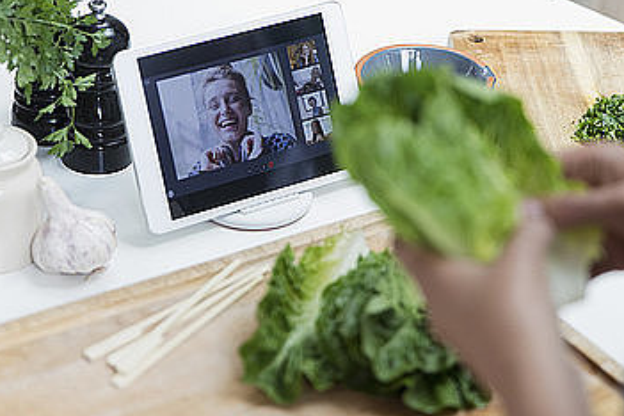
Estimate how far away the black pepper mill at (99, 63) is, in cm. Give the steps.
Edges: (97, 0), (96, 175)
Physical size ≈ 19.1 cm
Apparent size = √((97 - 96)² + (175 - 0)²) = 175 px
Focal length ≈ 1300 px
Distance = focal length · physical size / apparent size = 1300 · 19.1 / 175 = 141.9 cm
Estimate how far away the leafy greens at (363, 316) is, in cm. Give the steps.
Edges: (244, 381), (477, 382)
Physical size ≈ 20.2 cm
Apparent size = √((477 - 244)² + (382 - 381)²) = 233 px
Distance = focal length · physical size / apparent size = 1300 · 20.2 / 233 = 112.7 cm
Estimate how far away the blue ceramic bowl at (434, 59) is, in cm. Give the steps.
Edges: (354, 68), (491, 70)
Physical size ≈ 17.2 cm
Apparent size = √((491 - 354)² + (70 - 68)²) = 137 px
Distance = focal length · physical size / apparent size = 1300 · 17.2 / 137 = 163.2 cm
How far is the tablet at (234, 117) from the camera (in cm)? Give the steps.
Edges: (128, 145), (355, 88)
Physical size ≈ 23.8 cm
Apparent size = √((355 - 128)² + (145 - 88)²) = 234 px
Distance = focal length · physical size / apparent size = 1300 · 23.8 / 234 = 132.2 cm
